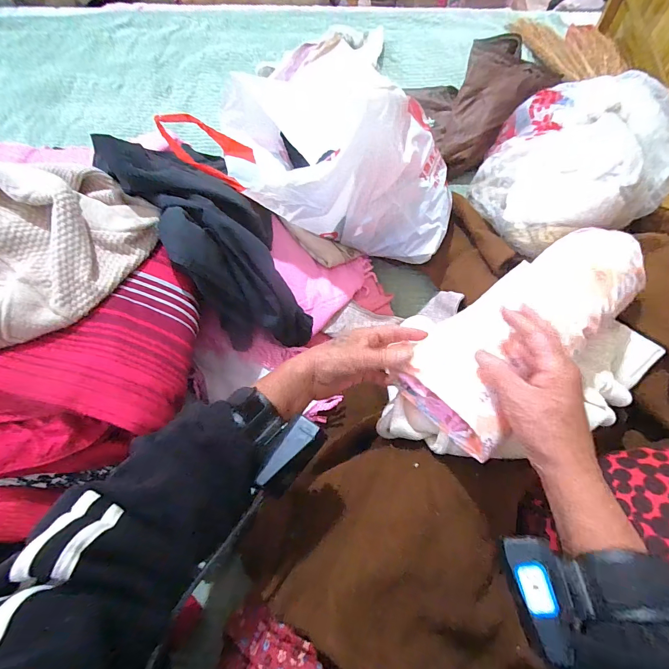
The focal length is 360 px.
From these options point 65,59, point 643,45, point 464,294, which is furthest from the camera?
point 65,59

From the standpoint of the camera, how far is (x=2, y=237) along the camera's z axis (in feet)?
1.19

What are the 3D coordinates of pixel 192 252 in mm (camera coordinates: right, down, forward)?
(-156, -90, 395)

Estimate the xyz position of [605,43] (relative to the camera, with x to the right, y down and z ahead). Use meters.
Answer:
(0.640, -0.689, 0.850)

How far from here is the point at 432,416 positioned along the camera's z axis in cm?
37.2

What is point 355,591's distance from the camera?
32.1 centimetres

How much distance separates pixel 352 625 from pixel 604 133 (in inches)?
26.53

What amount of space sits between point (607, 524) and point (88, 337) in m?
0.47

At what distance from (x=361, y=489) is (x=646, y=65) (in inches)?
41.70

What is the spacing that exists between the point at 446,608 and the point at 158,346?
0.39m

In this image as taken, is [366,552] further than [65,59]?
No

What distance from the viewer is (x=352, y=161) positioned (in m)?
0.45

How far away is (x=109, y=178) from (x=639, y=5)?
116.3cm

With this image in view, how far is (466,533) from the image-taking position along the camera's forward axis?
370mm

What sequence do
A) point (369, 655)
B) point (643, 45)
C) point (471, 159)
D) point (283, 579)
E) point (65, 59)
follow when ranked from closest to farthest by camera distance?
1. point (369, 655)
2. point (283, 579)
3. point (471, 159)
4. point (643, 45)
5. point (65, 59)

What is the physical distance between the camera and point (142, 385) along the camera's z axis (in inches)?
14.36

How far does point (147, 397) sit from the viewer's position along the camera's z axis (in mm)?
366

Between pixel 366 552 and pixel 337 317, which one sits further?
pixel 337 317

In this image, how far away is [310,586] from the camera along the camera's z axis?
13.32 inches

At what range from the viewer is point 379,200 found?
502 millimetres

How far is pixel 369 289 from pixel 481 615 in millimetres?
446

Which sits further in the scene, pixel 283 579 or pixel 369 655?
pixel 283 579

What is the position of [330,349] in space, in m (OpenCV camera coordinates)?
(-0.004, 0.015, 0.362)
